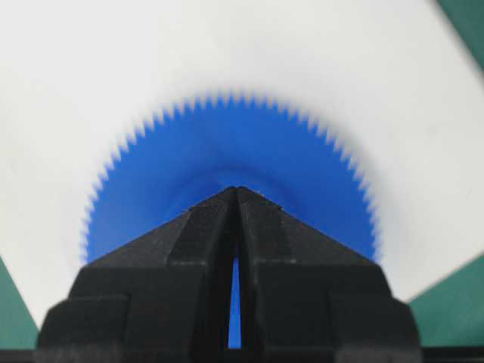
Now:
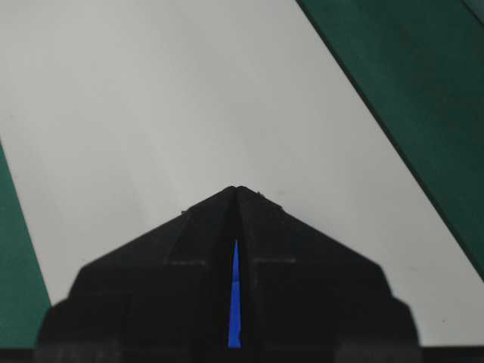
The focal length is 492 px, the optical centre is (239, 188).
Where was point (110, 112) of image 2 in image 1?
out of view
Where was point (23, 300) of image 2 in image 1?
out of view
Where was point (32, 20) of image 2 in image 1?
out of view
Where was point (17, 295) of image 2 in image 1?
out of view
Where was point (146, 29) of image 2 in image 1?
out of view
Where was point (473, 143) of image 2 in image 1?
out of view
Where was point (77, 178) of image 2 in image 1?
out of view
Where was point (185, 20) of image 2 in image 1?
out of view
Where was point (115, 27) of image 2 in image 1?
out of view
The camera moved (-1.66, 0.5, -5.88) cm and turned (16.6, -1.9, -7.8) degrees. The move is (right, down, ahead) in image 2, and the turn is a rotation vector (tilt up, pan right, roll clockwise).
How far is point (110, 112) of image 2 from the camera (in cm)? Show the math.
Match in image 1: out of view, so can't triangulate
Depth: about 33.3 cm
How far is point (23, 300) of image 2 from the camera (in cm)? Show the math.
Match in image 1: out of view, so can't triangulate
Depth: about 28.9 cm
